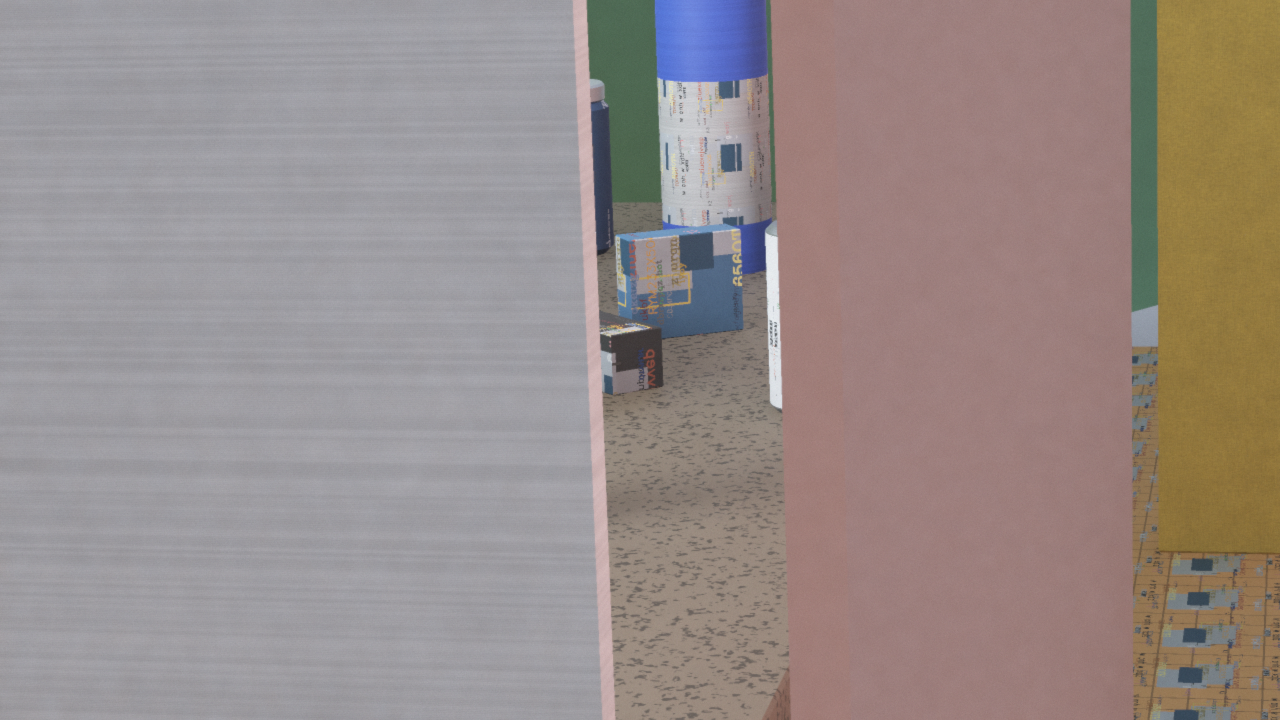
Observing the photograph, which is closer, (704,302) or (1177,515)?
(704,302)

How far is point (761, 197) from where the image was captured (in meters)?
2.536

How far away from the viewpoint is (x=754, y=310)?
2393 millimetres

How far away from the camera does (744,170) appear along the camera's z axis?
2520 millimetres

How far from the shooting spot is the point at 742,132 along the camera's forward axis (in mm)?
2513

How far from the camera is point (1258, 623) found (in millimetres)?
4749

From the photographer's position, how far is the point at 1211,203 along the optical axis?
5003 millimetres

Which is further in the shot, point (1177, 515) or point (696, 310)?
point (1177, 515)

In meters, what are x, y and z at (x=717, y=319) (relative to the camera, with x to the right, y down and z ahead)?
(0.056, -0.029, 2.315)

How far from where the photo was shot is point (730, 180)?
251.7 centimetres

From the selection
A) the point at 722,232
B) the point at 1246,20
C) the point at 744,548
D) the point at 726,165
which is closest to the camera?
the point at 744,548

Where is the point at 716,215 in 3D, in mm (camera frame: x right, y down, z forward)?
(60, -114, 2521)

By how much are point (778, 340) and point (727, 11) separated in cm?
51.6

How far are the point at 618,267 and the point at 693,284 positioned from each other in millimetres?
56

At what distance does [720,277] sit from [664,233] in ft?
0.171

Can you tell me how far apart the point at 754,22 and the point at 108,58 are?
4.870ft

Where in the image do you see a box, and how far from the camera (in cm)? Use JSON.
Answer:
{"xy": [682, 279], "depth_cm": 229.9}

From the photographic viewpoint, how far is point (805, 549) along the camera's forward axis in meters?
1.042
